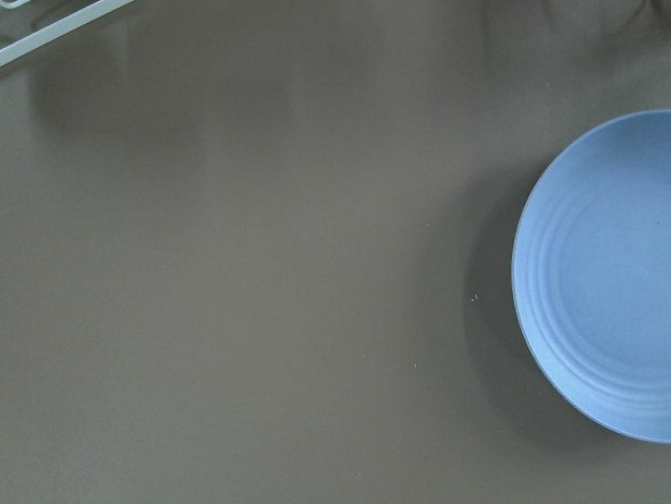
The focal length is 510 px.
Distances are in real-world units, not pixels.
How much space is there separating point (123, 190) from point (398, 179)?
0.192 m

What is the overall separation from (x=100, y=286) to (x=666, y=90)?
43.3 cm

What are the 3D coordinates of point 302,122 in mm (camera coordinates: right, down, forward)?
(-24, -92, 360)

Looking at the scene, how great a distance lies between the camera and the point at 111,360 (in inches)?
13.74

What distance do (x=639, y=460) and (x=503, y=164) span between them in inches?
9.26

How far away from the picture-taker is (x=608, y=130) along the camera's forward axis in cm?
34.4

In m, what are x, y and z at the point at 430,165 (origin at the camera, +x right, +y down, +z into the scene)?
(0.068, -0.062, 0.363)

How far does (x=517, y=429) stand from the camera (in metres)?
0.360

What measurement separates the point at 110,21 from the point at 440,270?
0.957ft

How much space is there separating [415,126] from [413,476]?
0.812 feet

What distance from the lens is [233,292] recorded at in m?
0.354

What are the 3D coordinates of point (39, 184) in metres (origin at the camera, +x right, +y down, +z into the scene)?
(-0.205, -0.046, 0.351)

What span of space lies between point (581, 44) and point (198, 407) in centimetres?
37.9

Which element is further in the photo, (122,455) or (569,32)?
(569,32)

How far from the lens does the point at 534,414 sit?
1.184 ft

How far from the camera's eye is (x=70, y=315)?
349 millimetres

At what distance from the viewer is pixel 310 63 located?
1.186ft

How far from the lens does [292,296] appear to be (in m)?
0.356

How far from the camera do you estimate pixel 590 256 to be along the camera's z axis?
0.364 meters
